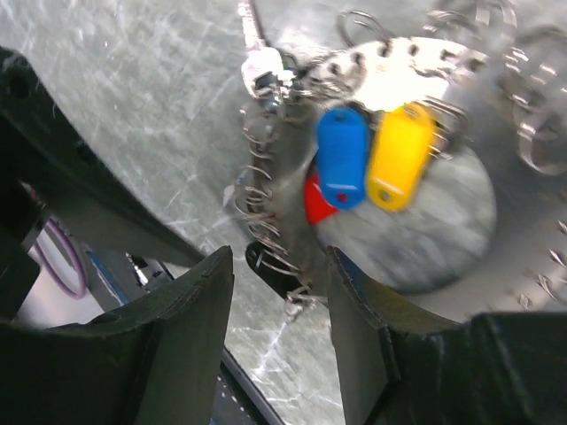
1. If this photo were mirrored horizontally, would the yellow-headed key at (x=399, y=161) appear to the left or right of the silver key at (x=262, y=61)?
Left
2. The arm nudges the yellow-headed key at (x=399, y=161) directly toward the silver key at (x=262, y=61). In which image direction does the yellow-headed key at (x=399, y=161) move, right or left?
Left
